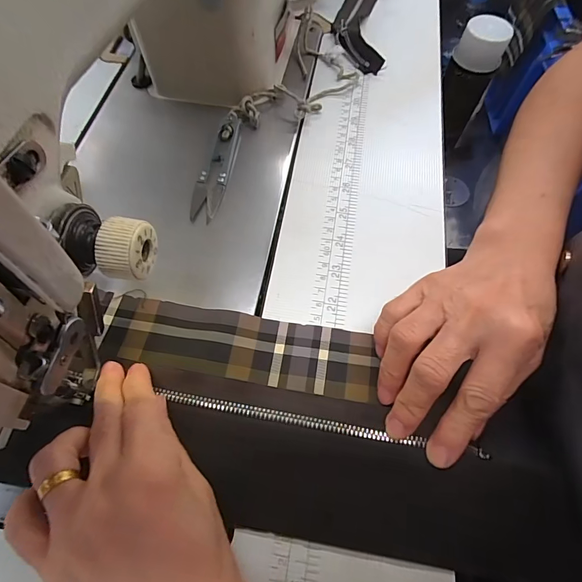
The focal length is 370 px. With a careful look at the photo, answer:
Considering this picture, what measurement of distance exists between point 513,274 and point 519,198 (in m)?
0.07

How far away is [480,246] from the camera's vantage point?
24.0 cm

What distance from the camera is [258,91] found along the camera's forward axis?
0.33 m

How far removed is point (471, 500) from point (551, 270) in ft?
0.44

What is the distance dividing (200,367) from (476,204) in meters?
0.55

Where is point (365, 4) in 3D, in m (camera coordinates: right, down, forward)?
(0.081, -0.311, 0.402)

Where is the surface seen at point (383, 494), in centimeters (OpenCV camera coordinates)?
(4.8, 10.6, 19.8)

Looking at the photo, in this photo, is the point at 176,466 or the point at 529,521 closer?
the point at 176,466

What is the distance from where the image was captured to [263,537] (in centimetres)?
18.9

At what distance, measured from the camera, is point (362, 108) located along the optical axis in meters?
0.34

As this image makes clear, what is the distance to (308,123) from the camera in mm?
324

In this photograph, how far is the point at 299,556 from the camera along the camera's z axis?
0.613ft

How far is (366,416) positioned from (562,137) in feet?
0.75

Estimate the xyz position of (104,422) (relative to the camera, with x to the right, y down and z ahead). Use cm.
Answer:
(-9.0, 6.4, 18.0)

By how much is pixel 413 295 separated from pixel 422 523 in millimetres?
118

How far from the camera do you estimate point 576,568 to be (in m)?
0.18

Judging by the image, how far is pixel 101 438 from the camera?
0.17m

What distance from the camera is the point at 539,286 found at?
207 millimetres

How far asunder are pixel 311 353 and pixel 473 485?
111 millimetres

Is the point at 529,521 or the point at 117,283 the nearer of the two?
the point at 529,521

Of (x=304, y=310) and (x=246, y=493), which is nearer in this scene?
(x=246, y=493)

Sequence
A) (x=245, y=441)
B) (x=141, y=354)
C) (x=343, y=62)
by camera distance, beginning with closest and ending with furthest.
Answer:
(x=245, y=441) → (x=141, y=354) → (x=343, y=62)

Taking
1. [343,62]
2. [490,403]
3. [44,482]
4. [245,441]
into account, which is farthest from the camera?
[343,62]
